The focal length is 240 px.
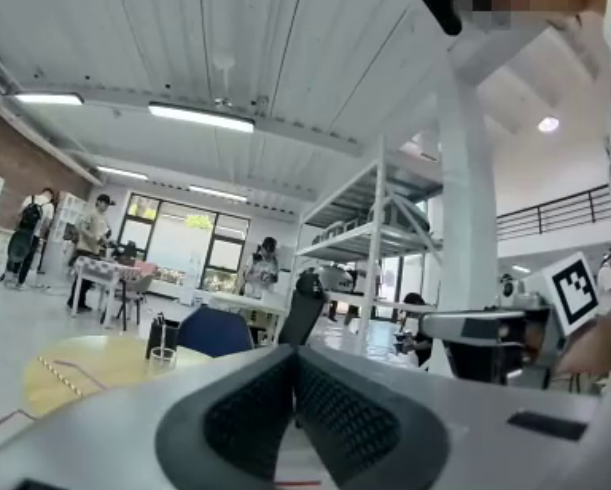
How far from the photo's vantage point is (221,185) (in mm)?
4722

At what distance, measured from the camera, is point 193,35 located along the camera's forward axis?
158.0 cm

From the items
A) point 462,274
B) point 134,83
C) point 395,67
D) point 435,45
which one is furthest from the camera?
point 134,83

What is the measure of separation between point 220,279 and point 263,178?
2.265 m

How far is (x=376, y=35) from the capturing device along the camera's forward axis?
1476 millimetres

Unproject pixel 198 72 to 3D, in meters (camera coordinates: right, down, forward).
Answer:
(-1.125, -1.826, 2.041)

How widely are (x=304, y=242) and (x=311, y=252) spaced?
2603mm

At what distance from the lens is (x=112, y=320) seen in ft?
9.122

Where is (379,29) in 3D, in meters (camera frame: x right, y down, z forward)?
(0.595, -1.644, 1.413)

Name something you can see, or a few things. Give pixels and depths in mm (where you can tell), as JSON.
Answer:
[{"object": "cup", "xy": [159, 360]}, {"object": "table", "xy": [85, 373], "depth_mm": 431}]

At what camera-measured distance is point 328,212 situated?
2.638 metres

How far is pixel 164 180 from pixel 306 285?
14.575 feet

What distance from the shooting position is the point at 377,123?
2543 mm

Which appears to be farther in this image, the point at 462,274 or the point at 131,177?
the point at 131,177

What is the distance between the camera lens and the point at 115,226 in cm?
456.1

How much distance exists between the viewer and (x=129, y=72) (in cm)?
197.4

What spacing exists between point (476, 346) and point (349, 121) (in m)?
2.869

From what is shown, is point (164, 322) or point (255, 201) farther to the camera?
point (255, 201)
